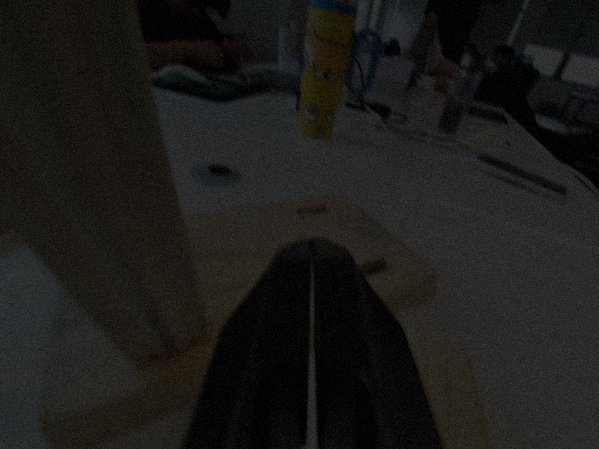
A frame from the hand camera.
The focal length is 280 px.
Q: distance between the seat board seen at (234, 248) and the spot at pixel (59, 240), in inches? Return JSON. {"result_in": 5.1}
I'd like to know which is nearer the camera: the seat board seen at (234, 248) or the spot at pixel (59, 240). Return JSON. {"result": "spot at pixel (59, 240)"}
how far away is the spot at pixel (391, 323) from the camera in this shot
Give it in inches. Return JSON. {"result_in": 2.6}
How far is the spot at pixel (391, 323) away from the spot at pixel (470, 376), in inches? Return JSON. {"result_in": 4.5}
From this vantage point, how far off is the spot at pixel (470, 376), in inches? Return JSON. {"result_in": 5.7}
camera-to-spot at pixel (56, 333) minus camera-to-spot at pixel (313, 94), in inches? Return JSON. {"result_in": -14.8}
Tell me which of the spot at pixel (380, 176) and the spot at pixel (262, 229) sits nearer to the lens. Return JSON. {"result": "spot at pixel (262, 229)"}
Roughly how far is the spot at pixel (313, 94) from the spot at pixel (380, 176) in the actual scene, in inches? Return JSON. {"result_in": 8.0}
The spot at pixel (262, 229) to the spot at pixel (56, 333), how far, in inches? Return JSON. {"result_in": 5.4}
